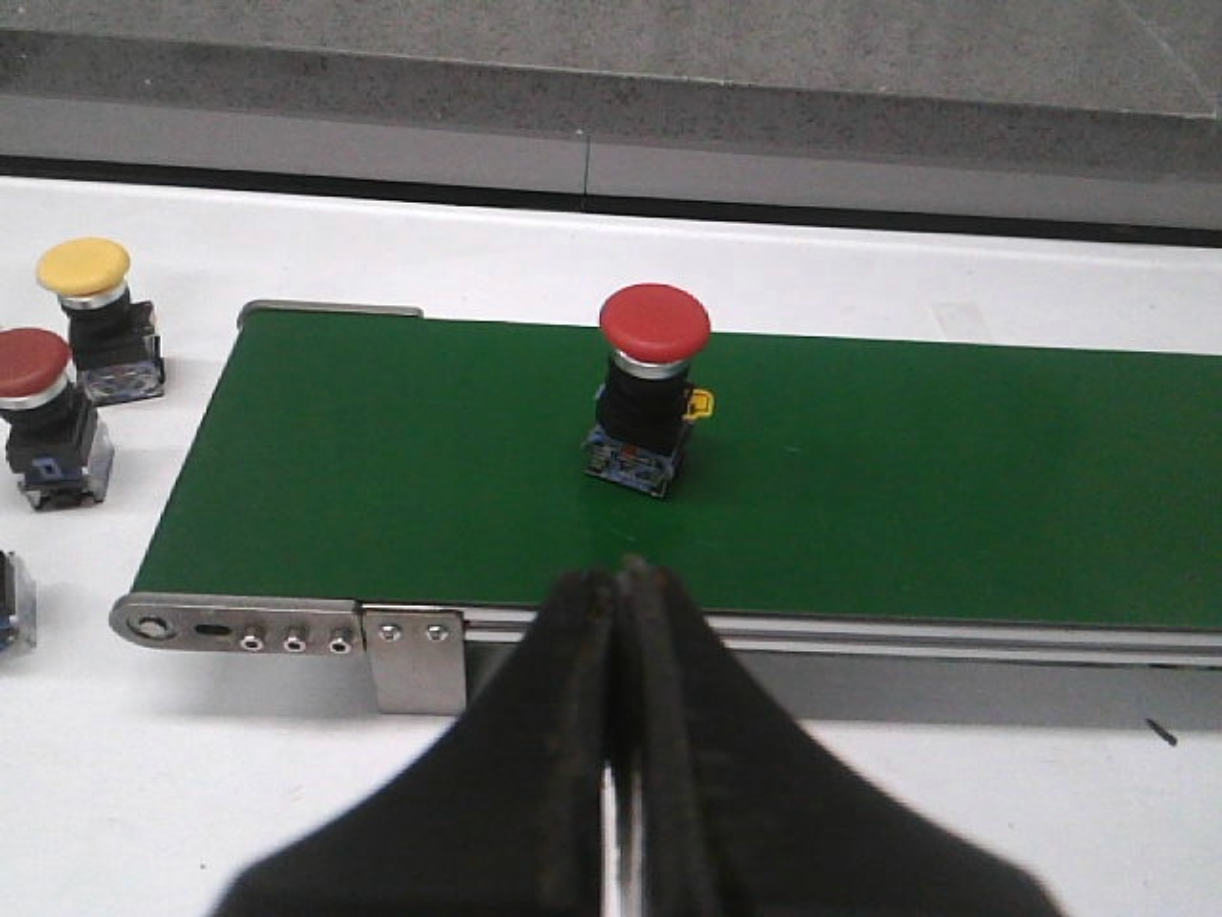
Were the wrist camera rolled upside down about its lens axis, would the red button near (655, 323) show up to the left or right of the yellow button near (83, 266)?
Options: right | left
left
If you faced the camera, which of your ears, left or right, would be farther from the yellow button near (83, 266)?
Options: left | right
left
